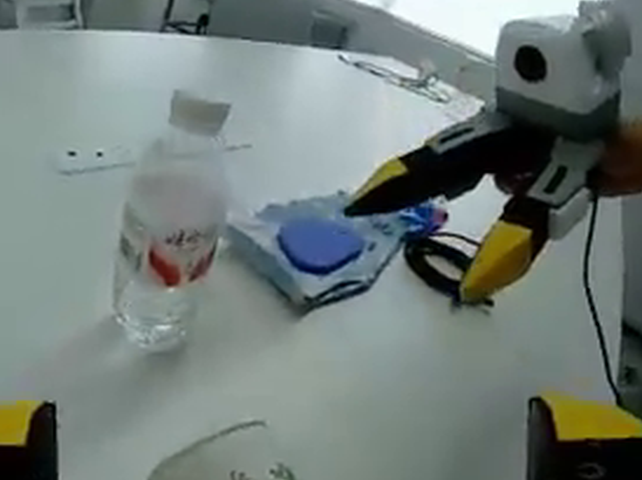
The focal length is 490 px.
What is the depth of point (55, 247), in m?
0.37
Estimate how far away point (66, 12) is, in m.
2.41
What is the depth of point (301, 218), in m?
0.53
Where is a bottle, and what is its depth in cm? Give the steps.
Position in the image: (169, 218)
Edge pixels: (123, 210), (221, 235)
Size in the image = √((221 − 123)² + (235 − 210)²) = 101 px
True size ≈ 6.0 cm
Distance = focal length × true size / size in the image = 490 × 6.0 / 101 = 29.1 cm
